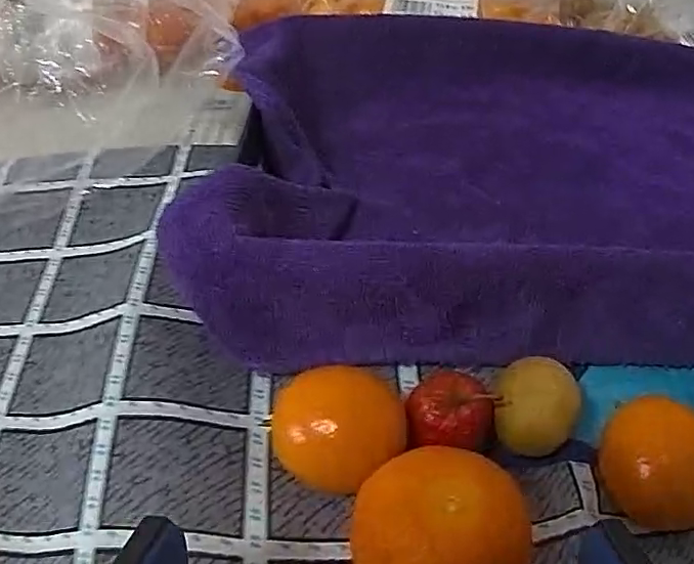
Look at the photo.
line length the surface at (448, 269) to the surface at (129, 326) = 0.098 meters
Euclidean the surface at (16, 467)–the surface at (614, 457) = 0.159 meters
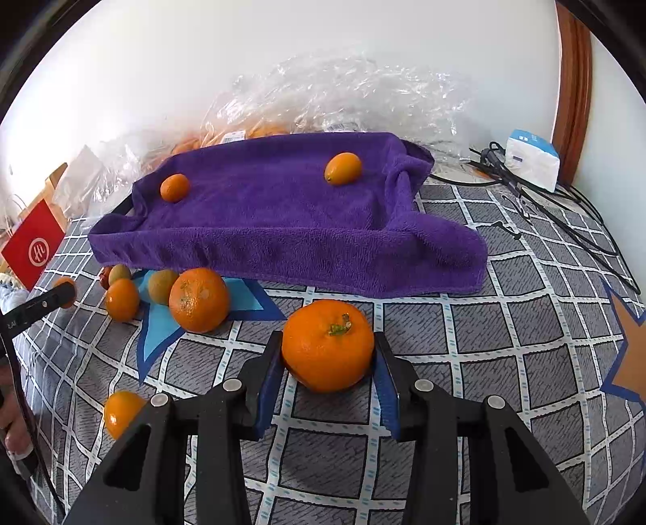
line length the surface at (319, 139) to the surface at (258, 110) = 0.172 meters
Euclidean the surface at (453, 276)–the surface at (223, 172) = 0.302 meters
